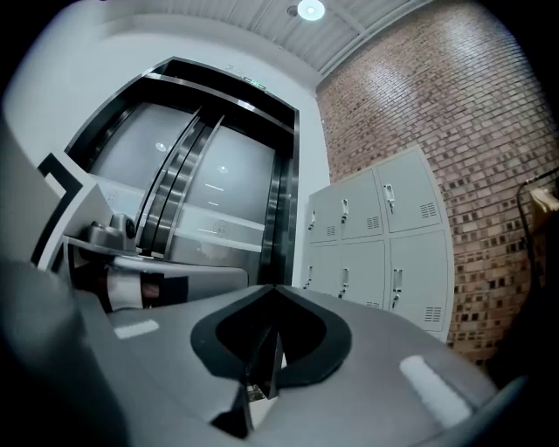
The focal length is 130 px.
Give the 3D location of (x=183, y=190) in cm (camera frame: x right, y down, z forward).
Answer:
(-69.4, -22.4, 82.5)

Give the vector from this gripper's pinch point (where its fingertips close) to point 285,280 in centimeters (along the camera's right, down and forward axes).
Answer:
(4.8, 36.9, 78.8)

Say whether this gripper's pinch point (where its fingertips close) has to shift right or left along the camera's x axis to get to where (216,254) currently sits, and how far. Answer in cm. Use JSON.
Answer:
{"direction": "left", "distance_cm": 45.7}

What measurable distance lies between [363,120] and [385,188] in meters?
1.30

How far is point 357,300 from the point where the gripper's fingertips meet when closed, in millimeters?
741

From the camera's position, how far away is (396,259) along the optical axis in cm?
48.8

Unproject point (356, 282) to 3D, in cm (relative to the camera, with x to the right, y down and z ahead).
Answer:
(42.5, 33.5, 62.7)

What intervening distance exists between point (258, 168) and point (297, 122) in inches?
34.53

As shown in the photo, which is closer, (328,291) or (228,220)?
(328,291)

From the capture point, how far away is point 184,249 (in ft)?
2.61

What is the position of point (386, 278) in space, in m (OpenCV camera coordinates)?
(0.515, 0.277, 0.503)

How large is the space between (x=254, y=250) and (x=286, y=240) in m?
0.28

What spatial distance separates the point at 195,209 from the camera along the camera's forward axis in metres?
0.89

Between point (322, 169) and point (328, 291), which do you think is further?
point (322, 169)

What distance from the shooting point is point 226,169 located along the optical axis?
1.08 m

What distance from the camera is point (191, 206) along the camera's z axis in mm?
878

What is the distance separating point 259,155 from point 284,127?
456 mm

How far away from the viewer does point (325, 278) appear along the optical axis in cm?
81.1

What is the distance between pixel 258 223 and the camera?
1.14 meters

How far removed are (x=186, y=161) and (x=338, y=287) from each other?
141.8cm

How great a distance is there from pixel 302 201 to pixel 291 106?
1.48m

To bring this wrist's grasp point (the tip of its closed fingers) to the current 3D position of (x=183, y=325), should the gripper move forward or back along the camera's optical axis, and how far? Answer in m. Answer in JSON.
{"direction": "back", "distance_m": 0.059}

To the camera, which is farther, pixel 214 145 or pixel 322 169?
pixel 322 169

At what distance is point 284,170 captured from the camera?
1333 millimetres

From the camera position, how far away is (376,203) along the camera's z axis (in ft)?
2.11
